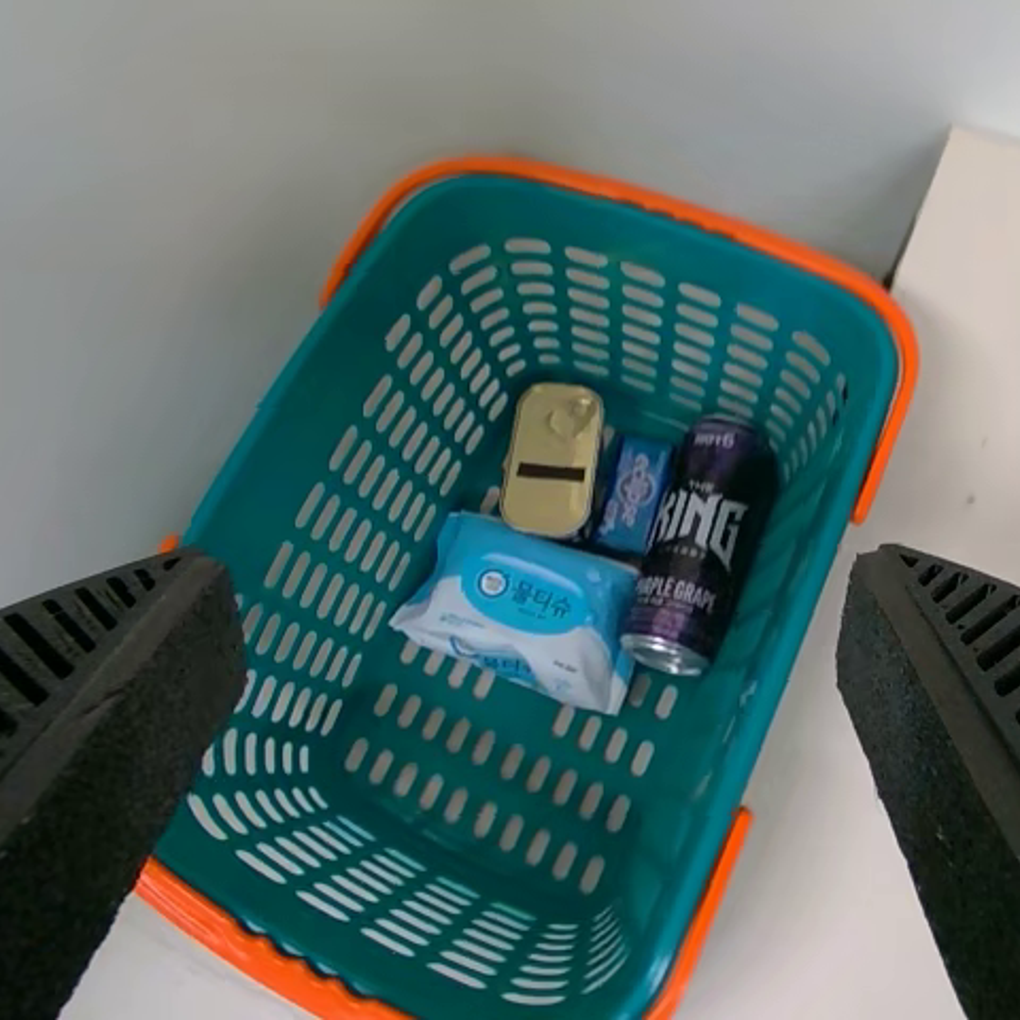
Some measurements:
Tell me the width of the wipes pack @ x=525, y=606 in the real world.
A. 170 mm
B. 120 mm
B.
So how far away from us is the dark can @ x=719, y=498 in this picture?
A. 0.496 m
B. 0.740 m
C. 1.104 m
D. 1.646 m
A.
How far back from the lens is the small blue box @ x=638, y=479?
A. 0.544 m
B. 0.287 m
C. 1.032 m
A.
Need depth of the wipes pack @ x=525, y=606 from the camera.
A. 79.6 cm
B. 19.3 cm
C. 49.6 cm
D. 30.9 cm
C.
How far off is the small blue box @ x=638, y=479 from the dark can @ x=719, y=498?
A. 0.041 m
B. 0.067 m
B.
